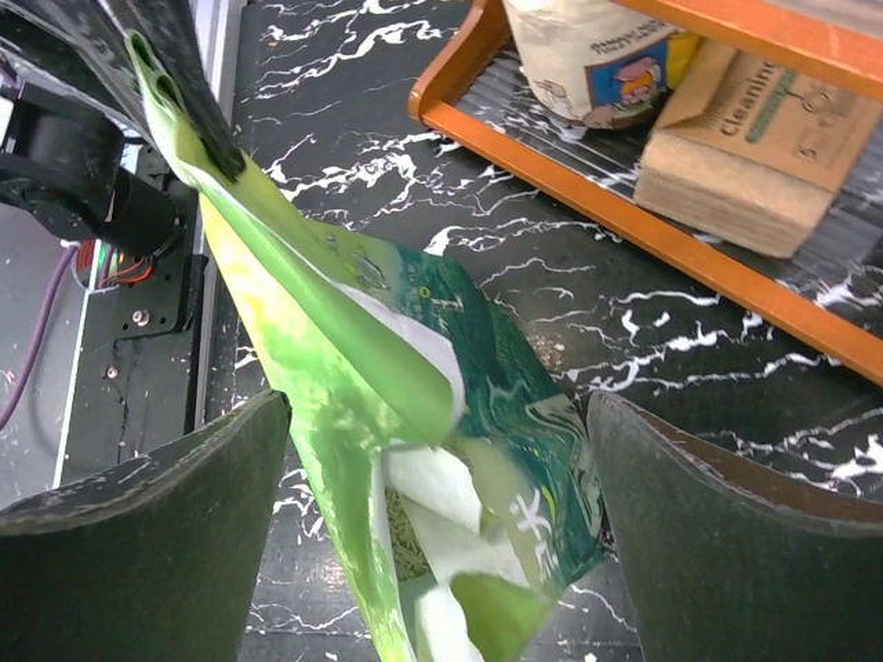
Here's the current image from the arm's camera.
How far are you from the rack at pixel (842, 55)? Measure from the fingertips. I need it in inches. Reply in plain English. The gap from the gripper tips to the rack at pixel (842, 55) is around 8.1 in.
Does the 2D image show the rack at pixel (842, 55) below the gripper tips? No.
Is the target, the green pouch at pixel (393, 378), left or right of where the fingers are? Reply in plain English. To center on the green pouch at pixel (393, 378), the arm must translate left.
